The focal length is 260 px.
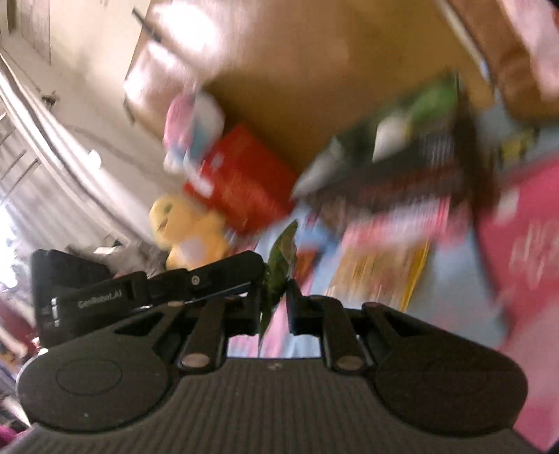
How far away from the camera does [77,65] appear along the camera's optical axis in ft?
1.88

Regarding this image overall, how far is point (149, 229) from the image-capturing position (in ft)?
3.27

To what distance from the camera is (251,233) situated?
0.59 metres

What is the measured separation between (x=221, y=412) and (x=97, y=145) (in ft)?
3.19

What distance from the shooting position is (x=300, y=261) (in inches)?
12.95

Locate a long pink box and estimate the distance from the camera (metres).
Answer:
(401,224), 0.196 metres

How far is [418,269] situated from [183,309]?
0.540 ft

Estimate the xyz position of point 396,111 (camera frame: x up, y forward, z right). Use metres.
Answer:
(0.127, 0.250, 0.140)

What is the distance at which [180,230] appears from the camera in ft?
1.80

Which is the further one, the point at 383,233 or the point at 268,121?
the point at 268,121

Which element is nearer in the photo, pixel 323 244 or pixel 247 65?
pixel 323 244

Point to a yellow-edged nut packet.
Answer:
(380,268)

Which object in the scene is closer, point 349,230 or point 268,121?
point 349,230

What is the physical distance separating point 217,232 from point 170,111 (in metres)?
0.29

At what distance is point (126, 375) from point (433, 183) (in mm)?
200

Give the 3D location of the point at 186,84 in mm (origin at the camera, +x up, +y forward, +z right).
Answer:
(303, 486, -187)

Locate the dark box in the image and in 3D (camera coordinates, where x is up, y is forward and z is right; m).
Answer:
(401, 165), at (0.043, 0.169, 0.093)

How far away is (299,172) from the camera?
54.0 centimetres

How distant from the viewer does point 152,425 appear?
35 millimetres

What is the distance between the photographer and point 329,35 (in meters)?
0.29

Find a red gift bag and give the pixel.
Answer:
(244,189)
